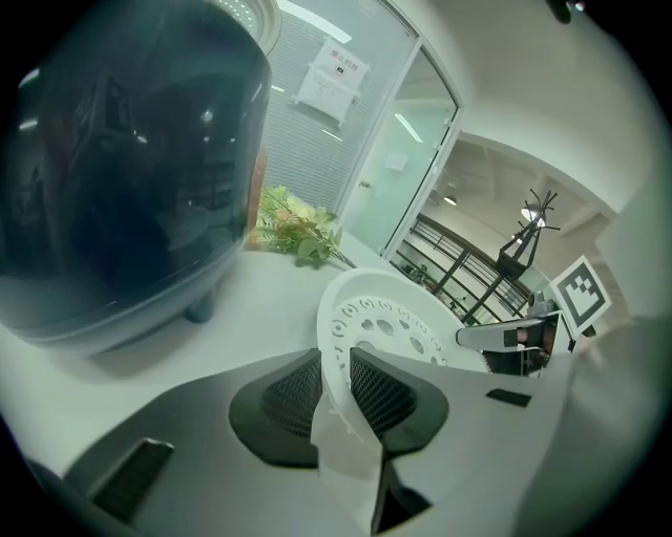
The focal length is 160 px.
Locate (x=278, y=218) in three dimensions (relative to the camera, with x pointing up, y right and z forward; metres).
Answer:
(0.087, -0.092, 0.252)

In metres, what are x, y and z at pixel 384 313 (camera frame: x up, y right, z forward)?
(-0.054, 0.064, 0.191)

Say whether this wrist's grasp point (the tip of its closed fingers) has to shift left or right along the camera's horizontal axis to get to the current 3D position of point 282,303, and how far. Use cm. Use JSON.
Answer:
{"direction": "left", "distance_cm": 7.0}

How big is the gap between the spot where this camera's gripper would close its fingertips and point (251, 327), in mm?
97

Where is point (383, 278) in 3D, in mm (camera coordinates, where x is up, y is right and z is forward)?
(-10, 64, 198)

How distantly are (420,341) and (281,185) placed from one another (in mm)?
1045

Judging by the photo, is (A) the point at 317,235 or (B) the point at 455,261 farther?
(B) the point at 455,261

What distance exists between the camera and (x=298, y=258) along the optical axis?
0.280 meters

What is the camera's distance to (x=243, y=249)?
0.236m

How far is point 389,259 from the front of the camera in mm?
2012

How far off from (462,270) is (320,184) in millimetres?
1740

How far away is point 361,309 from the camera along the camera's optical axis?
177mm

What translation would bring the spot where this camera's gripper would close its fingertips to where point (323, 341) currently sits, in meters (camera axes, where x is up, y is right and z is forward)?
(0.002, -0.015, 0.000)

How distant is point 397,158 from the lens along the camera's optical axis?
1547 mm

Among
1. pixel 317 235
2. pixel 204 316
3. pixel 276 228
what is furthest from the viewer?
pixel 317 235

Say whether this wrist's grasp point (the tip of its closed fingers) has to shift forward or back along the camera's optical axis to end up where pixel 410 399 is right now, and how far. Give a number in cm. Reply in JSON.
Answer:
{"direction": "back", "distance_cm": 5.4}

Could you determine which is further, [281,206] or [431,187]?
[431,187]

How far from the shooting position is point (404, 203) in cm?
166.4

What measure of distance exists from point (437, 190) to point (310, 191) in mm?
4955

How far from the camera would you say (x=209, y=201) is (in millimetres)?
73

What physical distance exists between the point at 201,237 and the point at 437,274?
2231 mm

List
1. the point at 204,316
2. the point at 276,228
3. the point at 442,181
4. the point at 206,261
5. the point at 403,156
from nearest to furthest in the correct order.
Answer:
the point at 206,261 → the point at 204,316 → the point at 276,228 → the point at 403,156 → the point at 442,181

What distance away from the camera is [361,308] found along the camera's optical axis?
0.177 m

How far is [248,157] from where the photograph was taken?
8.9 centimetres

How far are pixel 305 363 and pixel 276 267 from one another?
175 millimetres

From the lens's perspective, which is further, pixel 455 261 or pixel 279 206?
pixel 455 261

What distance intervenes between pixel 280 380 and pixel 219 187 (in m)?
0.111
